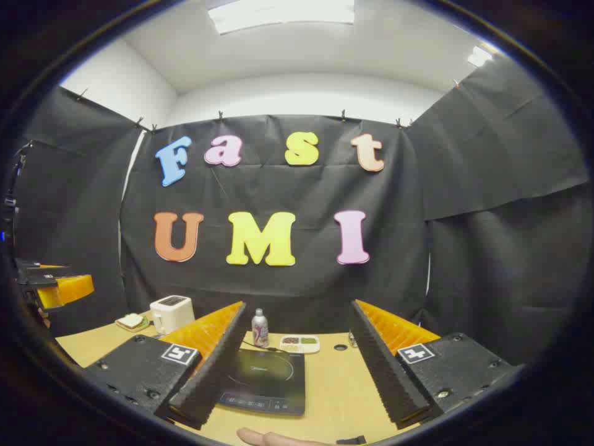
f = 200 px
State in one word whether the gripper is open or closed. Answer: Open
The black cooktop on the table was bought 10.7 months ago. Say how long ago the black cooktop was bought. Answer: The black cooktop was bought 10.7 months ago.
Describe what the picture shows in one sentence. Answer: A gripper with orange and black fingers reaches over a light wooden table holding a black cooktop, a bottle and a white appliance, in front of black curtains with colourful letters spelling "Fast UMI".
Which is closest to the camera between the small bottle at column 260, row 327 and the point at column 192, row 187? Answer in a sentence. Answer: The small bottle at column 260, row 327 sits closer.
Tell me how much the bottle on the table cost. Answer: I can't tell what the bottle cost from this photo.
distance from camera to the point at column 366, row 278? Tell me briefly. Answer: Estimated at 94.0cm.
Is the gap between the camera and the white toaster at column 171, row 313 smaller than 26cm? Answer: nope
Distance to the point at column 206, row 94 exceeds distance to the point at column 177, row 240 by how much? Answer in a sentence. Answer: Depth difference is 110.3cm.
